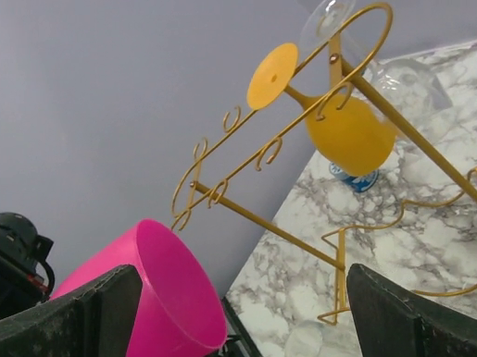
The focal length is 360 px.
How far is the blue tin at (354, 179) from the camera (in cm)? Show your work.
Actual span ≈ 8.1 cm
Opposite edges: (333, 176), (374, 182)
Apparent span = √((374 − 333)² + (182 − 176)²) = 41 px
Distance = focal length × actual span ÷ apparent span = 360 × 8.1 ÷ 41 = 71.1 cm
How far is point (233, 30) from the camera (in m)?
0.832
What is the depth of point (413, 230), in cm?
57.4
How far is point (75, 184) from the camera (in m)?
0.797
